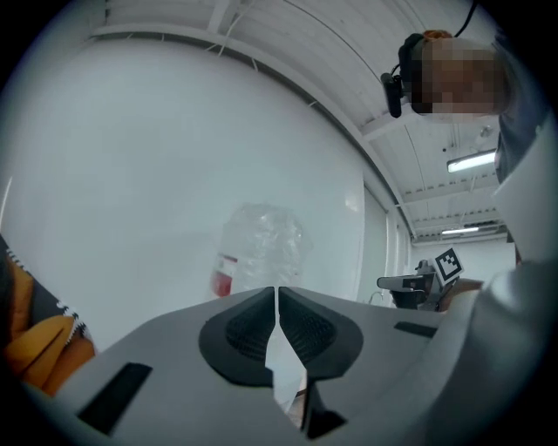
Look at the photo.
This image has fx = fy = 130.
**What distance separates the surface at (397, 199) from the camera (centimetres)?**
~203.7 centimetres

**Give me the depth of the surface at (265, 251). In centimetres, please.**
~30.3 centimetres

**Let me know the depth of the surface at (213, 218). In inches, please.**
~21.3 inches

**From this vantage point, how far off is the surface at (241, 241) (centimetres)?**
~29.6 centimetres

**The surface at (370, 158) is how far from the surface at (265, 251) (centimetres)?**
~215.3 centimetres

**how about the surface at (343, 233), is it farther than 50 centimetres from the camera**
yes

